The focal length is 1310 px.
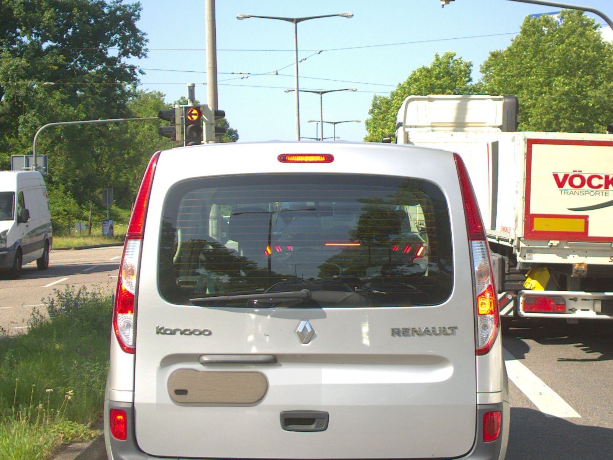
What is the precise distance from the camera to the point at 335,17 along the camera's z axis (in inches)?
2362

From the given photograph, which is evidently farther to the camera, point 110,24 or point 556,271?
point 110,24

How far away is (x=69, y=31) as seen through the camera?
70.2 m

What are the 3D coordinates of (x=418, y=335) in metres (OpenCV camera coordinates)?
(0.46, 0.43, 5.35)

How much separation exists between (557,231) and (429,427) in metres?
7.27

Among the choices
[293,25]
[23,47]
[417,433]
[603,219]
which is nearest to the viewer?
[417,433]

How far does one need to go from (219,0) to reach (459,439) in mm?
19359

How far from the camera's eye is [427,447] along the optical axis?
532 centimetres

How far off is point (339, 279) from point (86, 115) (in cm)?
6444

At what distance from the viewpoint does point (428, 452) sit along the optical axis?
532cm

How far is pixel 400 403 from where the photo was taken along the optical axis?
5338mm

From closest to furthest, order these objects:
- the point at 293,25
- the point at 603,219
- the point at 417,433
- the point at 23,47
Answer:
the point at 417,433
the point at 603,219
the point at 293,25
the point at 23,47

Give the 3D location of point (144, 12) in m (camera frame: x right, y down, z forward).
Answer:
(-9.38, -12.49, 76.21)

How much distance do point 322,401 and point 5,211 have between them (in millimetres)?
29068

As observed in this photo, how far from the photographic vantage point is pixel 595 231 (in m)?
12.3

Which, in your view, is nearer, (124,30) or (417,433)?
(417,433)

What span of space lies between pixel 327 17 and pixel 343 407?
182ft

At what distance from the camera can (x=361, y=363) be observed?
530cm

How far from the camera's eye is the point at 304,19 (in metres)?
59.8

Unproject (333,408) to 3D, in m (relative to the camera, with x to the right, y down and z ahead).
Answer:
(0.11, 0.72, 5.36)

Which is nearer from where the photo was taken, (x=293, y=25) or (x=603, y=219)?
(x=603, y=219)

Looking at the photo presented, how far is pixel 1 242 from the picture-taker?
31178 millimetres

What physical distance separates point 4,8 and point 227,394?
6509cm
